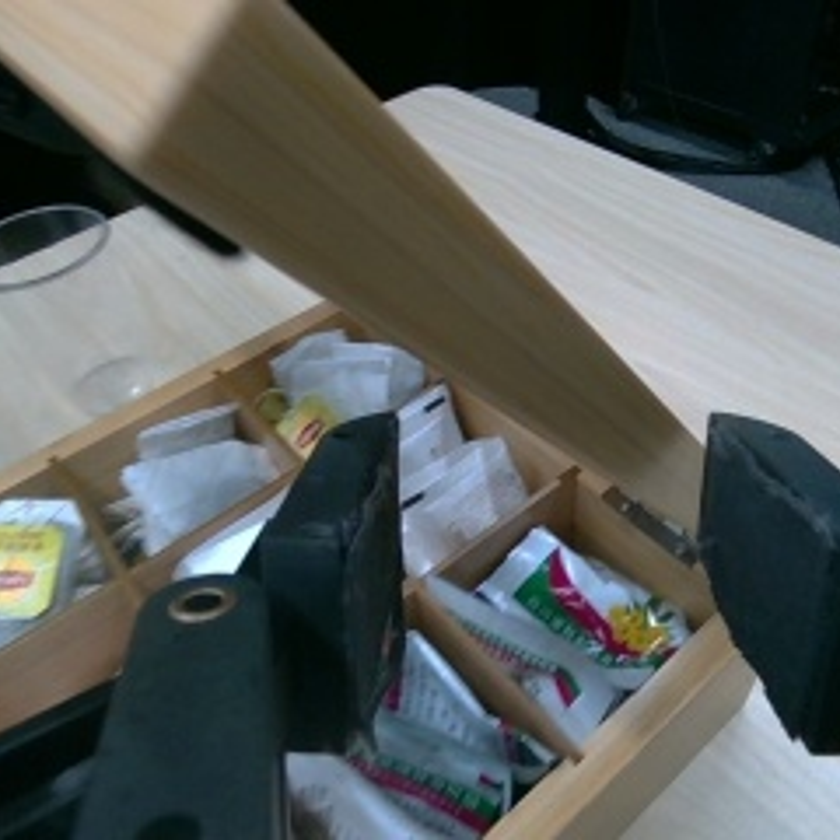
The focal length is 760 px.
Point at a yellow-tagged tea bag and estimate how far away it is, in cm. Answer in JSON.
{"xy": [8, 586], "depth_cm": 25.1}
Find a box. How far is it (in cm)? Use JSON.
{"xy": [61, 659], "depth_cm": 24.8}
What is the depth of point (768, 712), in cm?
27.8
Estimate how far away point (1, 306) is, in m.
0.352
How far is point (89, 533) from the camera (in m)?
0.266
